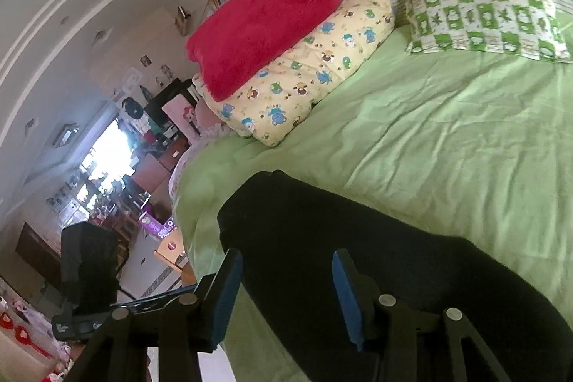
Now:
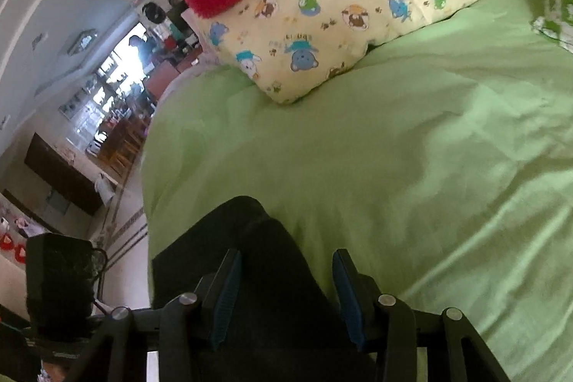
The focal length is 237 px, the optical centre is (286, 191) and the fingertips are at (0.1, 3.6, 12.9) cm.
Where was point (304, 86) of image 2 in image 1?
[281, 133]
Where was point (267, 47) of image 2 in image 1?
[258, 114]
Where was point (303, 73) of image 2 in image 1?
[279, 125]
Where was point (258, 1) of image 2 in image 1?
[248, 89]
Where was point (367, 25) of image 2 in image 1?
[308, 92]
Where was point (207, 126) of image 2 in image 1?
[223, 168]
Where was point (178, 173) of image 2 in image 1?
[210, 199]
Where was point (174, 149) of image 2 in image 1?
[204, 185]
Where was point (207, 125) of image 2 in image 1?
[223, 168]
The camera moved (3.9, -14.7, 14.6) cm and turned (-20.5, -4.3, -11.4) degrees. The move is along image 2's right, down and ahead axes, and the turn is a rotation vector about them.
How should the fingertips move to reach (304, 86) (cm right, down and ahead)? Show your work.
Match in image 1: (281, 133)
Lens distortion: too large to triangulate
Depth ~ 23.4 cm
Right of the camera ~ 1.8 cm
Down from the camera ~ -11.3 cm
From the fingertips = (right, down, depth) - fingertips = (1.8, -11.3, 23.4) - (0.1, 3.6, 12.9) = (1.7, -14.9, 10.5) cm
Between the fingers? no
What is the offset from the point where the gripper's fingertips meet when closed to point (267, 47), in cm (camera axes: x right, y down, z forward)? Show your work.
Match in image 1: (258, 114)
Lens distortion: too large to triangulate
Depth ~ 20.7 cm
Right of the camera ~ -1.9 cm
Down from the camera ~ -14.6 cm
From the fingertips = (right, down, depth) - fingertips = (-1.9, -14.6, 20.7) - (0.1, 3.6, 12.9) = (-2.0, -18.2, 7.8) cm
Between the fingers? no
